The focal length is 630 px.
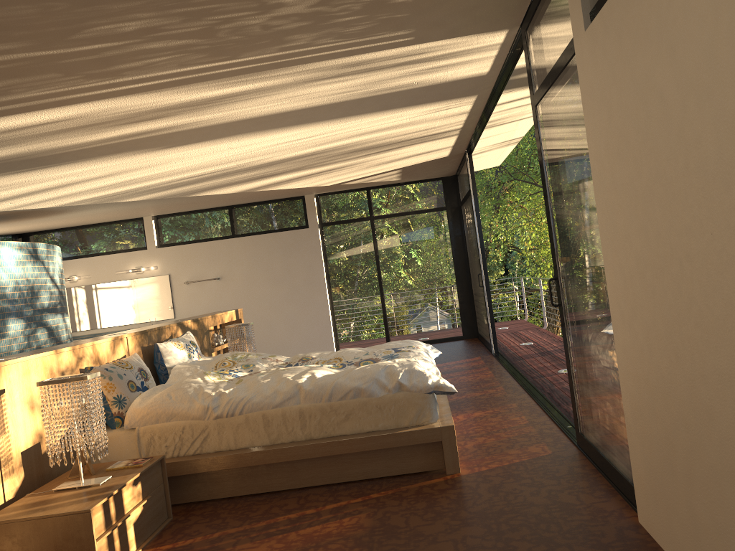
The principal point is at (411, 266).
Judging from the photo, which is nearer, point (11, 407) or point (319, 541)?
point (319, 541)

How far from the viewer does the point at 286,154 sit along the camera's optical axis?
16.9 ft

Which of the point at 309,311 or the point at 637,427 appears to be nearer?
the point at 637,427

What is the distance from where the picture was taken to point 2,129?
299 centimetres

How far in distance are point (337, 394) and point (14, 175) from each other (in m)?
2.27

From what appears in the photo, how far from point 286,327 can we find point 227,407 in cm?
597

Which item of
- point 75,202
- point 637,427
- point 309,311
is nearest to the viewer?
point 637,427

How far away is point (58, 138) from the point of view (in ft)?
10.9

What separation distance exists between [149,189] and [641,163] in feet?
13.2

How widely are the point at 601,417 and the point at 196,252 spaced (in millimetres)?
7723

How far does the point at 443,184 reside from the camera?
9.64 metres

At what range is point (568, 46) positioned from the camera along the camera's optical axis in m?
2.80

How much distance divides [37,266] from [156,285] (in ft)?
16.0

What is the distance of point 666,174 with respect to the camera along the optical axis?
6.17ft

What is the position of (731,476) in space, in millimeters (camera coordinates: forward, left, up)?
(1722, -865, -572)

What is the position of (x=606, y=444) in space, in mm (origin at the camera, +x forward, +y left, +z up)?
(3068, -942, -864)

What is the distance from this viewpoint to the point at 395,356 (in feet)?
14.0

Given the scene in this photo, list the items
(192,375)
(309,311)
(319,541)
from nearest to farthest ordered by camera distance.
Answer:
(319,541) → (192,375) → (309,311)

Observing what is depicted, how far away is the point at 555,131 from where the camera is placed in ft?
10.7

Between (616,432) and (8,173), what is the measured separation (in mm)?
3565

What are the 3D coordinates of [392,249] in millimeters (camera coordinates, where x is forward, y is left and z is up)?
(9633, 287, 254)

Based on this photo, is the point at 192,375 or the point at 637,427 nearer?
the point at 637,427

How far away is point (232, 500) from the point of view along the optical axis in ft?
11.7
